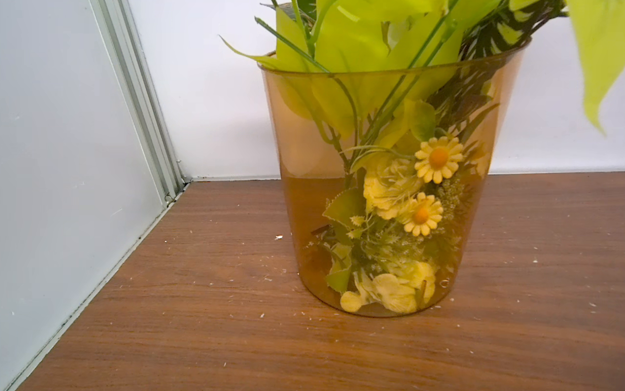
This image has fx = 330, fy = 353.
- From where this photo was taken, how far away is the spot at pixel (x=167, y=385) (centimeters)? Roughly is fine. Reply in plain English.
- From the viewpoint of this photo, the spot at pixel (x=167, y=385) is 21 cm away.
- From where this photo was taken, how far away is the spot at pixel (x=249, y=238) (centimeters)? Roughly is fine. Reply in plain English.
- From the viewpoint of this photo, the spot at pixel (x=249, y=238) is 36 cm away.
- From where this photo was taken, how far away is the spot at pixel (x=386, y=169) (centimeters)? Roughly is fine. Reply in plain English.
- From the viewpoint of this photo, the spot at pixel (x=386, y=169) is 20 cm away.
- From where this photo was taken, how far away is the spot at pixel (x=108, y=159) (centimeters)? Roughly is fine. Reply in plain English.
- From the viewpoint of this photo, the spot at pixel (x=108, y=159) is 40 cm away.
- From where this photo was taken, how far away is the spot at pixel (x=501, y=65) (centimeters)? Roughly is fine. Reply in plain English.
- From the viewpoint of this photo, the spot at pixel (x=501, y=65) is 18 cm away.
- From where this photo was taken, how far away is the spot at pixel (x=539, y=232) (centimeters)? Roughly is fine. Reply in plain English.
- From the viewpoint of this photo, the spot at pixel (x=539, y=232) is 33 cm away.
